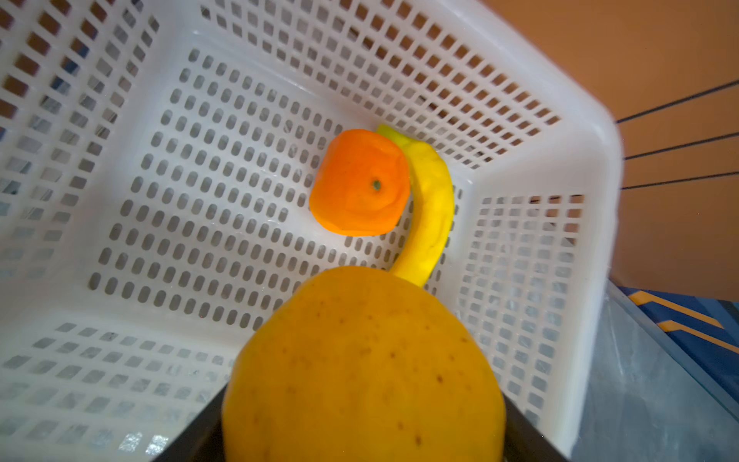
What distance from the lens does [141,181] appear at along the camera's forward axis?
17.5 centimetres

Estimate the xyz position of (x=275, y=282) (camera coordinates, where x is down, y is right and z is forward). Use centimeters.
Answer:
(4.1, -6.7, 20.2)

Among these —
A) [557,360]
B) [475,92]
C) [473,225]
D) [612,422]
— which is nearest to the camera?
[557,360]

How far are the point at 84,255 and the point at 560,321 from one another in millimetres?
306

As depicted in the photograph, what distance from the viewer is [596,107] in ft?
0.57

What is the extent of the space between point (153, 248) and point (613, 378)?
1.724 ft

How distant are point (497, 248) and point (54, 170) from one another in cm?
29.3

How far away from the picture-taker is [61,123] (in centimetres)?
14.1

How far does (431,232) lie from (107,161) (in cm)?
22.9

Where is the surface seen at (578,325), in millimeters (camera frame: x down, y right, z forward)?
(58, 137, 162)

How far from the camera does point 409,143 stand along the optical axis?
216 millimetres

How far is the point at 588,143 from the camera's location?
0.18m

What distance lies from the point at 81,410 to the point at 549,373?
249 millimetres

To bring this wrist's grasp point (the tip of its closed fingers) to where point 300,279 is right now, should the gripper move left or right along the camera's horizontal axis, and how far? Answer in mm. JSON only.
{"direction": "left", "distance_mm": 47}

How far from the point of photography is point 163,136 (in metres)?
0.18

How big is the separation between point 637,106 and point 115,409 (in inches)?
13.90

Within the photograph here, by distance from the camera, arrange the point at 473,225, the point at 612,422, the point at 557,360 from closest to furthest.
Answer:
the point at 557,360 < the point at 473,225 < the point at 612,422

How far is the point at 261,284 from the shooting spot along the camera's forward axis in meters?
0.20

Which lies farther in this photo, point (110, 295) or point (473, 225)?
point (473, 225)

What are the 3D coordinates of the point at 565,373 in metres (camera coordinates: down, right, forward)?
(0.084, 0.127, 0.159)

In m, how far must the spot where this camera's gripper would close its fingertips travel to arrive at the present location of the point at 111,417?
0.12

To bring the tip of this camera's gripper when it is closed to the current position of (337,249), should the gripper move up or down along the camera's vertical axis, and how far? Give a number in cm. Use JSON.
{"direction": "up", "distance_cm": 3.3}

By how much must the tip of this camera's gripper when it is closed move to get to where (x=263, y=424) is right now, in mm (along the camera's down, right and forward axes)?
(-13, -19, -42)

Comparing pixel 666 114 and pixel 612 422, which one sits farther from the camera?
pixel 612 422

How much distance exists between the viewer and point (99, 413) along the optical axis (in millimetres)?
120

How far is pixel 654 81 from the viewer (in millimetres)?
162

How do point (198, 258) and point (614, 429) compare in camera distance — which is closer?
point (198, 258)
